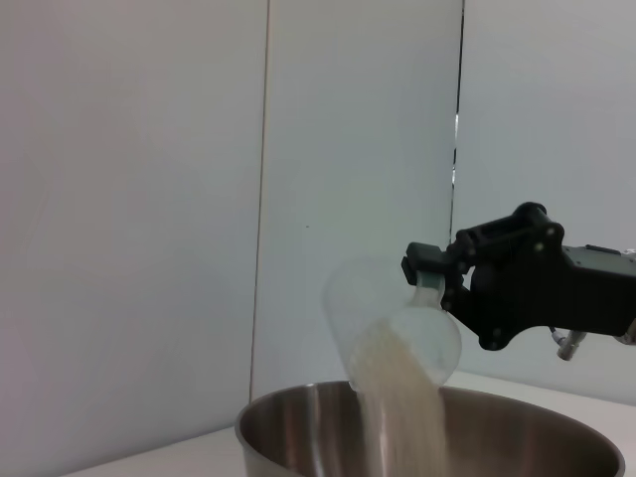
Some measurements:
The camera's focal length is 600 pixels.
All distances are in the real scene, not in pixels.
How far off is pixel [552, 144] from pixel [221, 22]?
approx. 54.8 cm
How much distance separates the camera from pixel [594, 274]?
approx. 37.8 cm
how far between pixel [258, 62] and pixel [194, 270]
approx. 23.8 cm
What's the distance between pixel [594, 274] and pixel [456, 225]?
approx. 64.8 cm
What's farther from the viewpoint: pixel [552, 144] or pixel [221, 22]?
pixel [552, 144]
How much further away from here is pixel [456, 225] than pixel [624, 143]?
approx. 17.1 cm
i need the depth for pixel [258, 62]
approx. 65.9 cm
